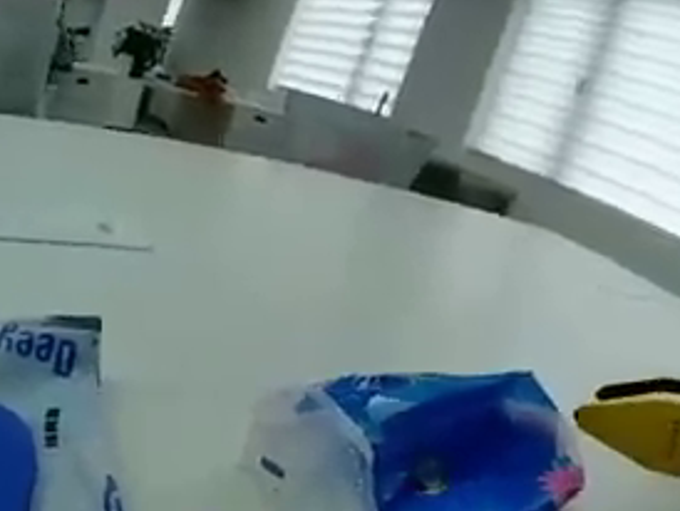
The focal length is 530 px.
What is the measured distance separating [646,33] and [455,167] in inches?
45.08

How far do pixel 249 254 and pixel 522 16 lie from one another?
270.7 cm

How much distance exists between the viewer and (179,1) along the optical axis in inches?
227.25

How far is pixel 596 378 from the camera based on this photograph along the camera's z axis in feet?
1.420

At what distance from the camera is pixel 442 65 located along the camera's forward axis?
3001 millimetres

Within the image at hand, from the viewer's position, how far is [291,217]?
66.2 cm

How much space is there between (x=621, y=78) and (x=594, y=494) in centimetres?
238.2

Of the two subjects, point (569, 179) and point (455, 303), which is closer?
point (455, 303)

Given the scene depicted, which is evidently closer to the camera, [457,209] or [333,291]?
[333,291]

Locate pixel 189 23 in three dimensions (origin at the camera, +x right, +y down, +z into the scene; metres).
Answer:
(-1.854, -2.768, 5.720)

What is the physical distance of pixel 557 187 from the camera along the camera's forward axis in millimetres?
2338

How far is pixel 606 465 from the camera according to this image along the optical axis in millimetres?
284

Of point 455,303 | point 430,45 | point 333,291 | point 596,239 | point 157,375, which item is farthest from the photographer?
point 430,45

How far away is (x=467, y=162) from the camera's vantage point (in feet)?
9.125

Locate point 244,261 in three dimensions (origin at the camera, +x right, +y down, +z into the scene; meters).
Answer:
(-0.082, 0.005, 0.445)

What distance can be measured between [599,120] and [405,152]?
3.199 feet

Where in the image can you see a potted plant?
[140, 45]

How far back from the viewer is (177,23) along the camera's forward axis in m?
5.901
